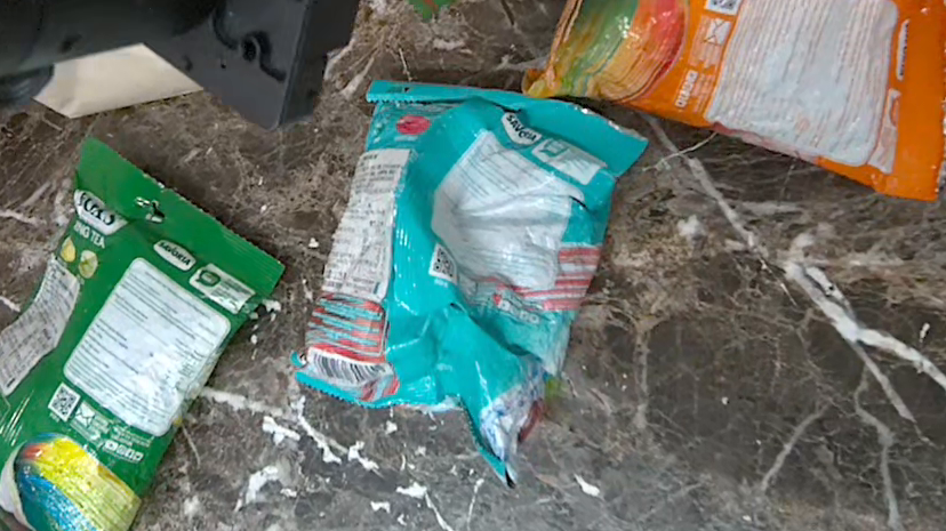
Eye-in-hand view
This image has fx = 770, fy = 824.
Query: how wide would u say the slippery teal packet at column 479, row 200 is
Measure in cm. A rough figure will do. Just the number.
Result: 10
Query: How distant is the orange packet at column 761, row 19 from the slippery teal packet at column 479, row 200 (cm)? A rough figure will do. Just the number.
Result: 12
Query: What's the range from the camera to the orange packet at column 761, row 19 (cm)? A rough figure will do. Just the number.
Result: 28
